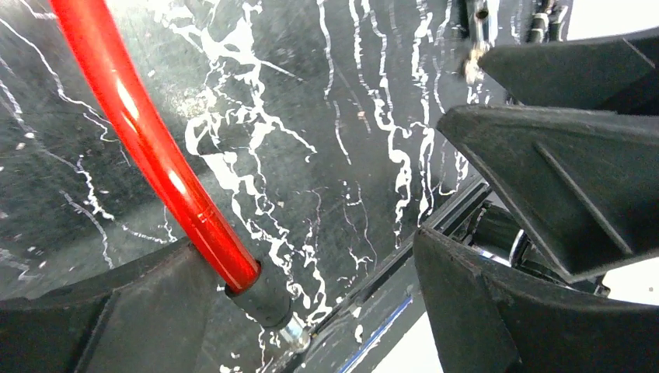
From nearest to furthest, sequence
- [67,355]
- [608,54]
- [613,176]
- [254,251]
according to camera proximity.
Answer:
[67,355]
[613,176]
[608,54]
[254,251]

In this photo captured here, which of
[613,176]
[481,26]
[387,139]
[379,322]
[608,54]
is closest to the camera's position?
[613,176]

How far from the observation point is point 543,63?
182mm

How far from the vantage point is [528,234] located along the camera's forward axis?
0.133 meters

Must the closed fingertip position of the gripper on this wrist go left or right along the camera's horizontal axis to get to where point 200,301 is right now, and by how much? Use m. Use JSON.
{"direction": "left", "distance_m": 0.042}

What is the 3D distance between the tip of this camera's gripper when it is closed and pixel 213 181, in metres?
0.078

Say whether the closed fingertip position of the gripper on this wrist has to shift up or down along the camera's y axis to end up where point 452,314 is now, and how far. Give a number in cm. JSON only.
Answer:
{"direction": "down", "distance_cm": 2.1}

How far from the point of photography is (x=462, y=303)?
0.097 meters

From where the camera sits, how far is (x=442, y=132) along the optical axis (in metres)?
0.137

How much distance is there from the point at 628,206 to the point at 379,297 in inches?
11.19

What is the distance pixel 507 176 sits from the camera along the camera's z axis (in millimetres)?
133

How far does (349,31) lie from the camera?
221 mm

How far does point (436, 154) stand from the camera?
1.130ft

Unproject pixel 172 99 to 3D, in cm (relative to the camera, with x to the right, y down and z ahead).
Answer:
(-7.4, -4.5, 16.4)

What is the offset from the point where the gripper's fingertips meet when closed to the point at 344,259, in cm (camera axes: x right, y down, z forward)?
(2.1, 4.5, 15.1)

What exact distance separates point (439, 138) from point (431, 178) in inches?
1.69

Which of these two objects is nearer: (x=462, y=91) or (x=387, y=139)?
(x=387, y=139)

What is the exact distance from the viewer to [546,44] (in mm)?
178

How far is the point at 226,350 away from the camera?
0.243m

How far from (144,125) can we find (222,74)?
0.319 ft

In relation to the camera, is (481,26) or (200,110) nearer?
(200,110)

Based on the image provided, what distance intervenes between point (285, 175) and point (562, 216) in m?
0.154

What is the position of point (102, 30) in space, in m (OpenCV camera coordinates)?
(-0.055, -0.040, 0.083)

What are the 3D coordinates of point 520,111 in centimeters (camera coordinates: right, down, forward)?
(7.2, -2.9, 12.2)

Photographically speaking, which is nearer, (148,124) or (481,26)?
(148,124)

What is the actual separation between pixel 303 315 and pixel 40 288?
0.613 ft

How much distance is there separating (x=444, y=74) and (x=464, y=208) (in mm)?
190
